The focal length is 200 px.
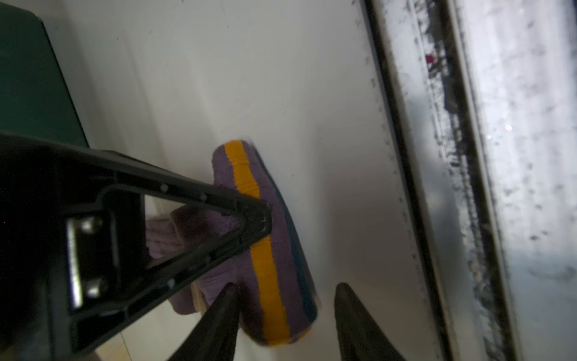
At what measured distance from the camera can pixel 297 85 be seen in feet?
0.306

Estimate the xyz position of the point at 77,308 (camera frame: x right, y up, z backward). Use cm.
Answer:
(-6.8, -3.9, -6.5)

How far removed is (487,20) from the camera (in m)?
0.057

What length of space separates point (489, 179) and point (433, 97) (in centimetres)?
3.0

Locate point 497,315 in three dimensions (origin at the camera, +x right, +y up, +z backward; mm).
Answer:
(75, -45, -72)

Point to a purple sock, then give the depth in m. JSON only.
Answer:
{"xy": [271, 274], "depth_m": 0.097}

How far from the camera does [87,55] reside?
0.716 ft

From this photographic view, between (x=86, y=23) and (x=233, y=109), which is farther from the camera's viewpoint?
(x=86, y=23)

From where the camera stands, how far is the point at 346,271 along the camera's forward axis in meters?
0.102

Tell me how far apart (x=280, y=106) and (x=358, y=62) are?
39mm

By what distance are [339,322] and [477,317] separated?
0.051m

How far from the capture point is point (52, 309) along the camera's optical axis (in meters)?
0.062

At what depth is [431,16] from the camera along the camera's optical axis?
64 millimetres

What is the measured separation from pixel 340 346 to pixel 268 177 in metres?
0.080

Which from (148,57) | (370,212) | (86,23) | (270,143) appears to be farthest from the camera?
(86,23)

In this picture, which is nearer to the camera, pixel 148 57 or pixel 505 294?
pixel 505 294

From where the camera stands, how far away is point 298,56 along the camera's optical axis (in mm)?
90

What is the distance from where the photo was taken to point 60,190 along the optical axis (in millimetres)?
63
